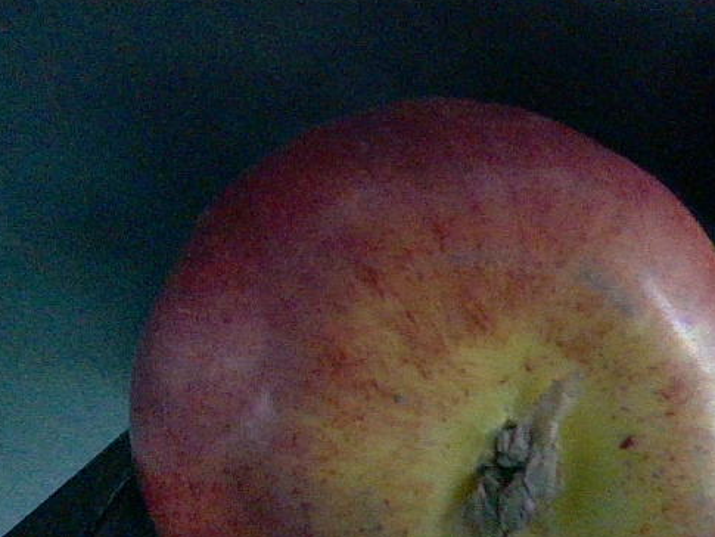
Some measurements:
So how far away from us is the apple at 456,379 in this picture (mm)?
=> Estimated at 56 millimeters.
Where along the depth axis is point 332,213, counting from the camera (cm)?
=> The camera is 6 centimeters from point 332,213.
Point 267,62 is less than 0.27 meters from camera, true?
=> Yep
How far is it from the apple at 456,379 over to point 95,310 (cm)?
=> Approximately 9 centimeters.
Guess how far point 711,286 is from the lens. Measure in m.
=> That's 0.06 meters.
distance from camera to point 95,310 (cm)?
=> I'd estimate 12 centimeters.
